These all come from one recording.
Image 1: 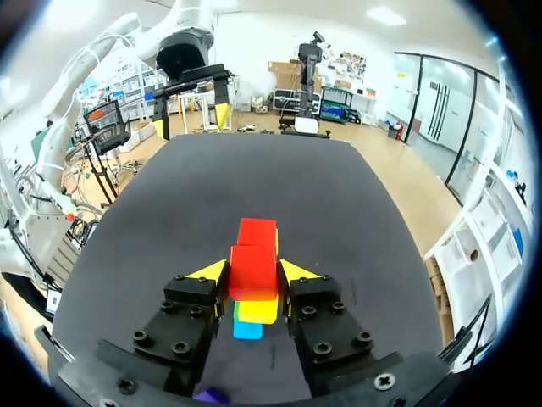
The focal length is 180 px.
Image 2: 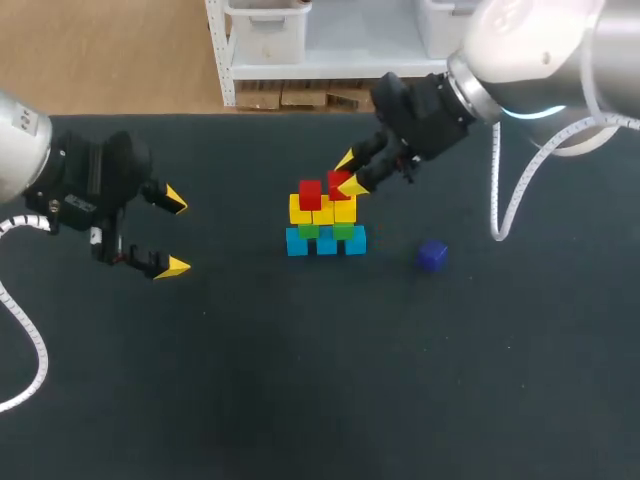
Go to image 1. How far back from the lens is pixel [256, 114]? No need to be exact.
3453 millimeters
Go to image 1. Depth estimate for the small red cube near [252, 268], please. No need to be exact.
102 millimeters
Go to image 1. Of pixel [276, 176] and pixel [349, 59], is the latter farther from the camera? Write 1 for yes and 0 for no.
1
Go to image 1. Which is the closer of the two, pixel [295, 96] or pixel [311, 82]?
Pixel [311, 82]
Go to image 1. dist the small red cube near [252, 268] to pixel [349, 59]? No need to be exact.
4804 millimeters
